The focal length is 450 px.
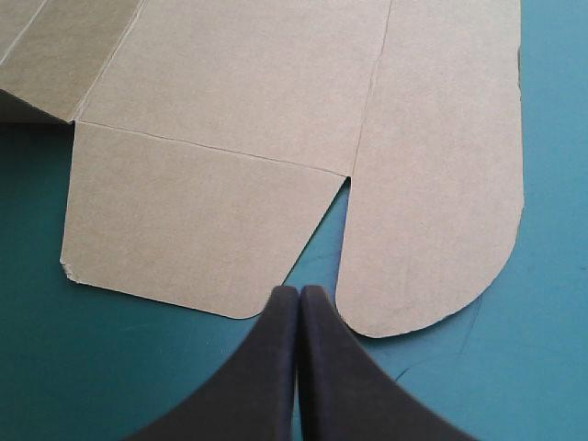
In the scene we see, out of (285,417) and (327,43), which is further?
(327,43)

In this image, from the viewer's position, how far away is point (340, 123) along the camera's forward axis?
26.1 centimetres

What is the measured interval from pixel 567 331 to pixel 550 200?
0.224ft

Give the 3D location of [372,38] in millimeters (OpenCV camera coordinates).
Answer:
(50, -102, 289)

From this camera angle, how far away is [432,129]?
10.40 inches

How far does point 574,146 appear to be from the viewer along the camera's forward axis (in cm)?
25.8

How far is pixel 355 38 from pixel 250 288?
0.17 m

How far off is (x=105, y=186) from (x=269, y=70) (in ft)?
0.39

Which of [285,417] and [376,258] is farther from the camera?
[376,258]

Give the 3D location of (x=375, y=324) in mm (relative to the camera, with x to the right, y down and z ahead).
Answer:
(39, 59, 215)

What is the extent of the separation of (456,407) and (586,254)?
0.334 feet

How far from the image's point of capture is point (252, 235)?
0.24 m

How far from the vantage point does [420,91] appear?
0.27 metres

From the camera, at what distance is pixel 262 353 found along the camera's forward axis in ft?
0.28

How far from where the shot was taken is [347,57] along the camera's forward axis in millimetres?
282

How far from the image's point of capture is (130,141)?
26.5cm

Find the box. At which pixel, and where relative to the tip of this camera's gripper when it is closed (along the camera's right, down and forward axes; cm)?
[231,138], offset (-3.7, -6.7, 13.9)

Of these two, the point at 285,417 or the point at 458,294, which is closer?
the point at 285,417
